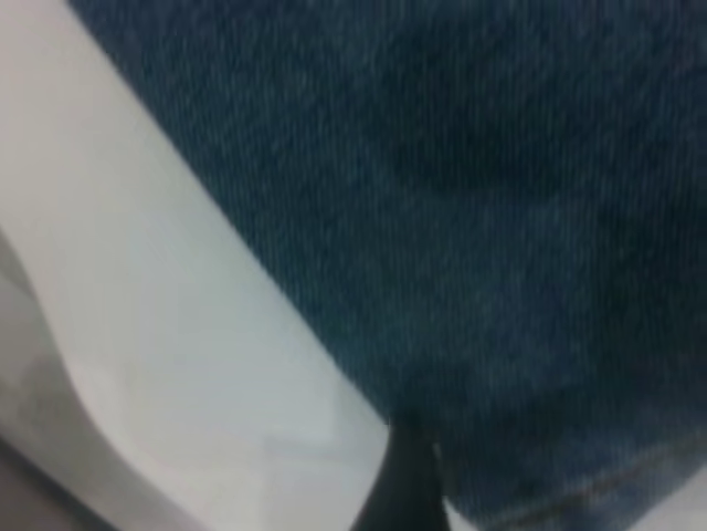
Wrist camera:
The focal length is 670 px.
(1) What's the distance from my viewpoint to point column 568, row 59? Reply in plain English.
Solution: From the lens, point column 568, row 59 is about 10.1 centimetres away.
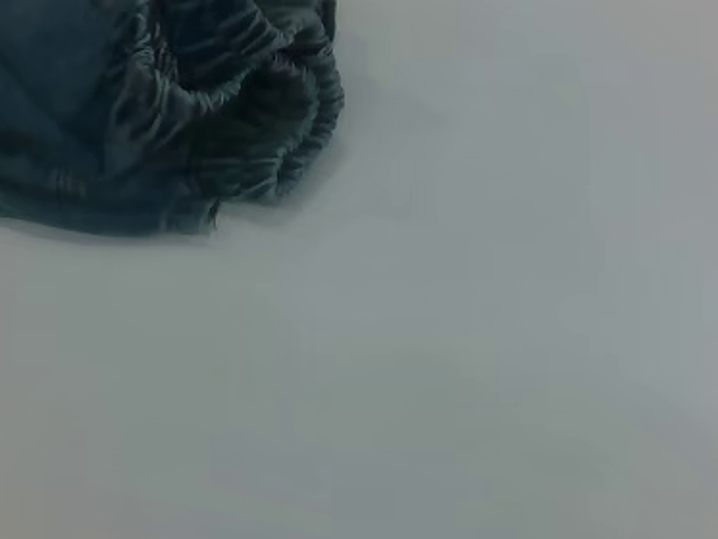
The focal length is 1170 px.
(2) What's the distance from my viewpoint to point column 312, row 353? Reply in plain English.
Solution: From the lens, point column 312, row 353 is about 47.3 centimetres away.
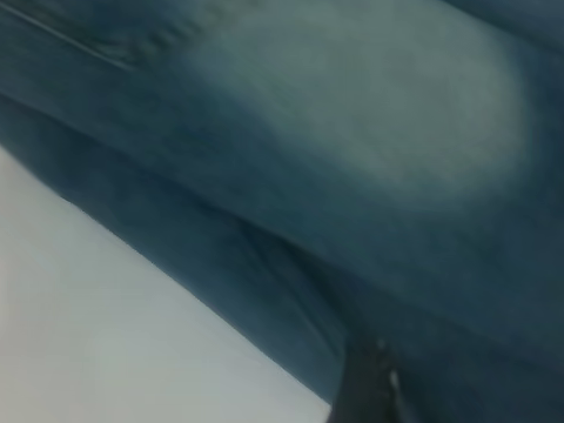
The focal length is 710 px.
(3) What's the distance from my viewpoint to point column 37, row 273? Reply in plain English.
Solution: From the lens, point column 37, row 273 is about 29.6 centimetres away.
